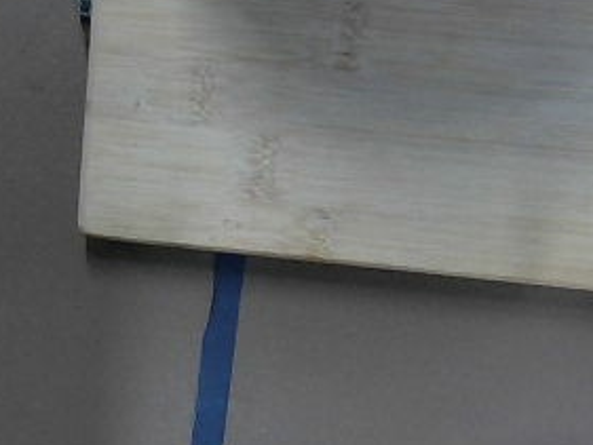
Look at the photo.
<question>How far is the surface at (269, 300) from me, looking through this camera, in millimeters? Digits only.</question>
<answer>292</answer>
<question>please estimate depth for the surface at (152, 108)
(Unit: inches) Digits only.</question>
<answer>10.8</answer>
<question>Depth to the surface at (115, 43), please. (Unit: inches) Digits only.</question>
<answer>10.7</answer>
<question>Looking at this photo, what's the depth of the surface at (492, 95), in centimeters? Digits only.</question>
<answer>27.5</answer>
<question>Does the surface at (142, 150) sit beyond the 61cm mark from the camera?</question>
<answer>No.</answer>
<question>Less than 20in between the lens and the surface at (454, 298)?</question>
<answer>Yes.</answer>
